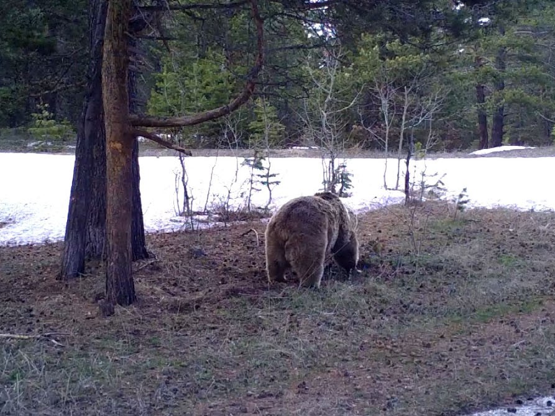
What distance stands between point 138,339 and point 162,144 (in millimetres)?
2122

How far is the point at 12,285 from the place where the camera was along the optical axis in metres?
9.90

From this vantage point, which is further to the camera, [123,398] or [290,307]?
[290,307]

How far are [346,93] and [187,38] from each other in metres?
12.4

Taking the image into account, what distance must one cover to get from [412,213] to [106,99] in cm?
627

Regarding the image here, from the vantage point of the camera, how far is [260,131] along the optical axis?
24.7 meters

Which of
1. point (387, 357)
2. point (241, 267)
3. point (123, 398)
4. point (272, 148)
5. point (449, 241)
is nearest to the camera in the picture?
point (123, 398)

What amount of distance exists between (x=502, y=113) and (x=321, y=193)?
33.0 metres

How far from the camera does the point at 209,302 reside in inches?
363

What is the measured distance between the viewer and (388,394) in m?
6.36

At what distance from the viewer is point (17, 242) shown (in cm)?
1357

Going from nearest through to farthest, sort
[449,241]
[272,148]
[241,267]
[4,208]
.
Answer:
[241,267] < [449,241] < [4,208] < [272,148]

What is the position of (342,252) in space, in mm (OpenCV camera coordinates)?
(922, 630, 10822)

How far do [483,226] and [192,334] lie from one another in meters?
8.07

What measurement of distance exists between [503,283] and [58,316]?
5736 mm

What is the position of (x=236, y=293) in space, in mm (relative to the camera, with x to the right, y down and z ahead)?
(-520, 1089, 9612)

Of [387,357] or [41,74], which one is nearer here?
[387,357]

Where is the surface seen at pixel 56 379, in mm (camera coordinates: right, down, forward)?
(-1893, 1471, 6447)

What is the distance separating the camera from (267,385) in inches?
259

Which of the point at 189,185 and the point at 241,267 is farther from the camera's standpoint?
the point at 189,185

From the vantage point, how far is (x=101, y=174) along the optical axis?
9.94 metres

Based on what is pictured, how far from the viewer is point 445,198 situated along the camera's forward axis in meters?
17.7

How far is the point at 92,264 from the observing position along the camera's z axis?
10.5 metres
